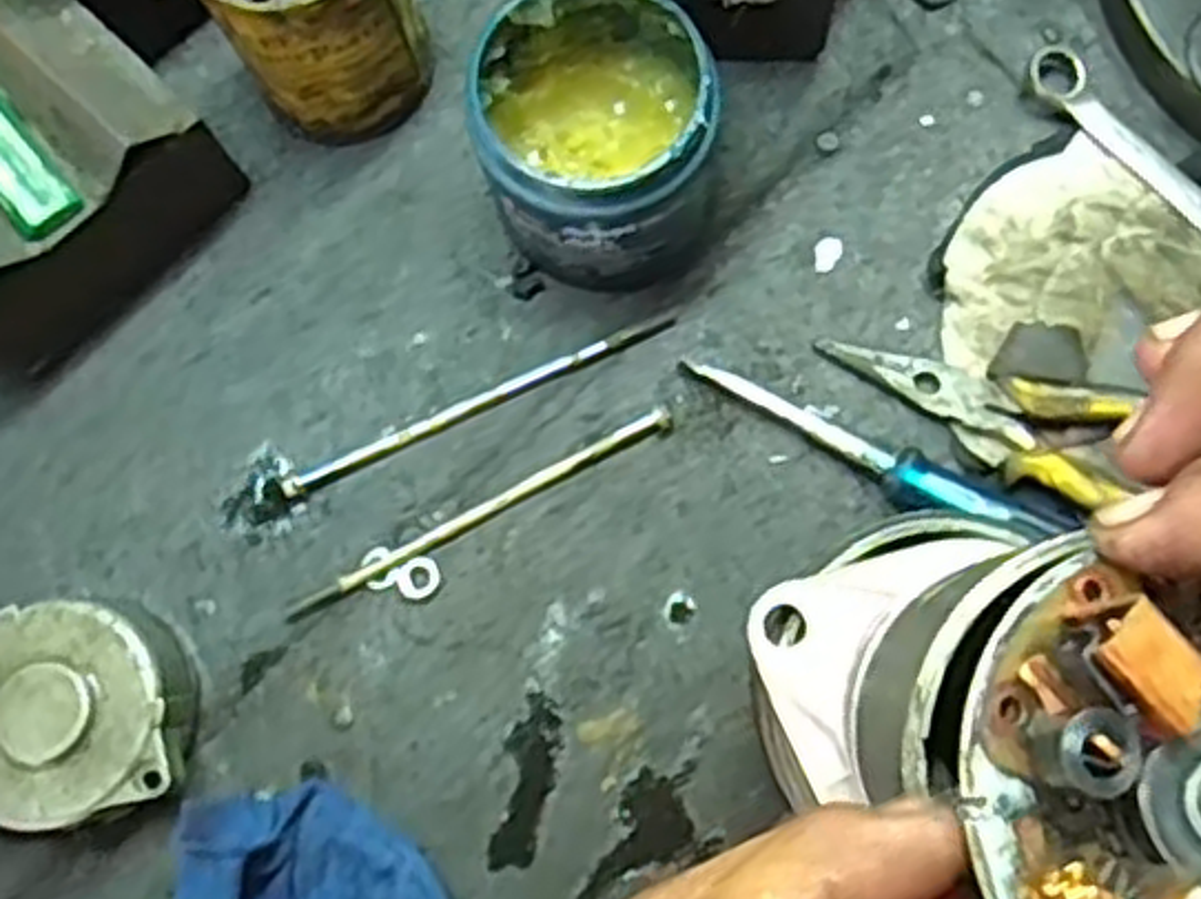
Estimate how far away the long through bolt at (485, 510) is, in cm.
50.3
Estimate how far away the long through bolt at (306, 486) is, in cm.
51.4
